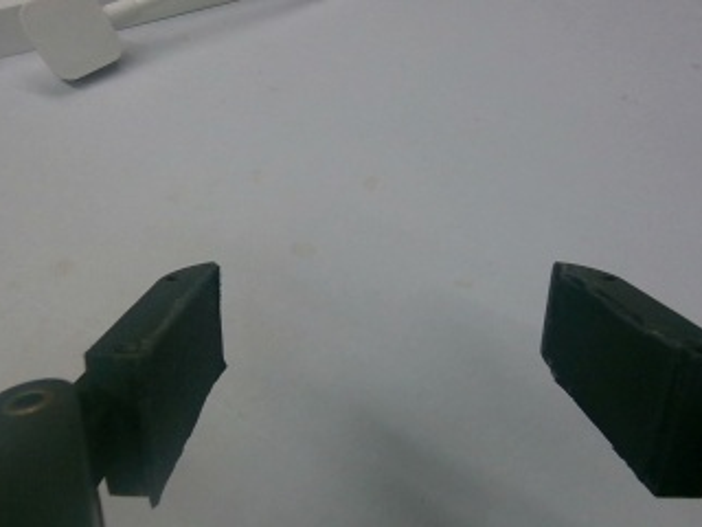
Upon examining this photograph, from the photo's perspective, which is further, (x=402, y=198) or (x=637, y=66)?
(x=637, y=66)

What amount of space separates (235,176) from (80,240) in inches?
2.61

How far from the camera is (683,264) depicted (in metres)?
0.171

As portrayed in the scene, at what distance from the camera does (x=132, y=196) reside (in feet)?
0.645

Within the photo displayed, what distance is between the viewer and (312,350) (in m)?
0.153

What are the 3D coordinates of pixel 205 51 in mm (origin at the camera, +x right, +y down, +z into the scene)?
(-81, -118, 263)

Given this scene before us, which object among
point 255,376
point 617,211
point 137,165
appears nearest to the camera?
point 255,376

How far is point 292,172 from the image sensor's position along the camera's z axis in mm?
204

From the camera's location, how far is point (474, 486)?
12.8cm

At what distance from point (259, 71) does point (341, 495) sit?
209 millimetres

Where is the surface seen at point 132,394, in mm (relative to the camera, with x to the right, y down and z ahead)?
(-30, 18, 64)

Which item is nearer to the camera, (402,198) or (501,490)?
(501,490)

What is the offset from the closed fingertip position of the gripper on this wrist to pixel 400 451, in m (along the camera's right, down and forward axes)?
(0.008, 0.046, 0.021)

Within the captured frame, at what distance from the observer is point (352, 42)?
10.47 inches

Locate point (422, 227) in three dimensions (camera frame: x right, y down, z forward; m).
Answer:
(0.027, -0.014, 0.184)

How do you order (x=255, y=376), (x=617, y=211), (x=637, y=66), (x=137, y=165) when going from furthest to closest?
1. (x=637, y=66)
2. (x=137, y=165)
3. (x=617, y=211)
4. (x=255, y=376)

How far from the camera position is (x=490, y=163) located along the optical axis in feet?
0.671

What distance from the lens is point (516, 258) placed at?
6.85 inches

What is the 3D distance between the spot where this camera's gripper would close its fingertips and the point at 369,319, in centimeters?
4.9

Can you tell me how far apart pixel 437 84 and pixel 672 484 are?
8.25 inches

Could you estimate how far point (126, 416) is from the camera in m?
0.064

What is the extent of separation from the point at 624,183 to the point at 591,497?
127 millimetres

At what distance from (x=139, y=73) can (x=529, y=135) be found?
0.202 m

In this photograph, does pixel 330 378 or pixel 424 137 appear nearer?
pixel 330 378

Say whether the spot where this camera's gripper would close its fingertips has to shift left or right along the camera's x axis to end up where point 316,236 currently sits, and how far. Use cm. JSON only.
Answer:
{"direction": "left", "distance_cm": 1.9}

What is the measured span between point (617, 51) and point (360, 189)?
0.170 metres

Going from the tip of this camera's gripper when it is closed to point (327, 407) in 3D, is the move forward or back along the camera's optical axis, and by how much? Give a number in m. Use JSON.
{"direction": "forward", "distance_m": 0.029}
